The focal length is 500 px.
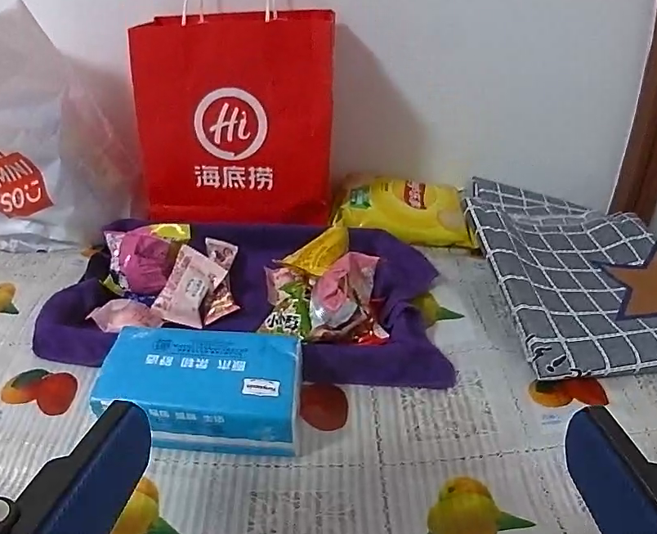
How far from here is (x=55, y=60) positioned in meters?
0.49

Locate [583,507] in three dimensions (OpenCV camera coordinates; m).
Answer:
(0.189, 0.183, 0.314)

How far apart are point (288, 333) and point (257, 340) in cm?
5.7

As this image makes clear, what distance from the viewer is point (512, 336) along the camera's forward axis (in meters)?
0.48

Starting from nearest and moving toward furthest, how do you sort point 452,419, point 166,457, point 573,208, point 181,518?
point 181,518 < point 166,457 < point 452,419 < point 573,208

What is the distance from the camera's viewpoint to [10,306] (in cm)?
50.0

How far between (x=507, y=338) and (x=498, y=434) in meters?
0.12

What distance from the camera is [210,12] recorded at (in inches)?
21.94

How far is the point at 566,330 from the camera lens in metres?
0.45

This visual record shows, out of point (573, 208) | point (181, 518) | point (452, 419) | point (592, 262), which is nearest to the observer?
point (181, 518)

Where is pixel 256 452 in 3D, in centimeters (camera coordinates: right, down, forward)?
(-5.5, 14.0, 36.2)

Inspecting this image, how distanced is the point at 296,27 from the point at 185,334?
31.7 cm

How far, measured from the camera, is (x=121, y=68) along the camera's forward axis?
593 millimetres

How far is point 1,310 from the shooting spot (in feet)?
1.61

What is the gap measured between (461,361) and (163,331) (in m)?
0.27

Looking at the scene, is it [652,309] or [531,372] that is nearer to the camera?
[531,372]

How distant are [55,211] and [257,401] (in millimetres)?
393

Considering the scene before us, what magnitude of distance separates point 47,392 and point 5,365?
0.07 m

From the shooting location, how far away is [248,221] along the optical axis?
60.2 centimetres

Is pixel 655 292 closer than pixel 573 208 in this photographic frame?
Yes

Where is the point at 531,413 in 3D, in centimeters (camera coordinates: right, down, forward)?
(17.2, 12.6, 39.3)

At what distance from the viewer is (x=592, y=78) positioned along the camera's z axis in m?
0.60

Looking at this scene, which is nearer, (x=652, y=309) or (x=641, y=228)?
(x=652, y=309)
